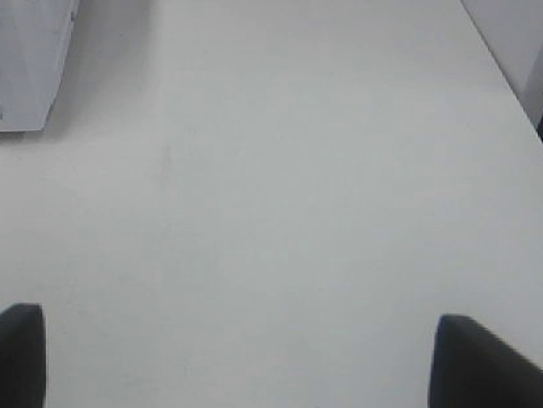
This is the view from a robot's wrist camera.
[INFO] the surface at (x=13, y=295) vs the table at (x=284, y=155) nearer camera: The surface at (x=13, y=295).
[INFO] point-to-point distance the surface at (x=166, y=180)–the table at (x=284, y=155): 10 cm.
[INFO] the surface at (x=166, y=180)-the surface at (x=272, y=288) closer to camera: The surface at (x=272, y=288).
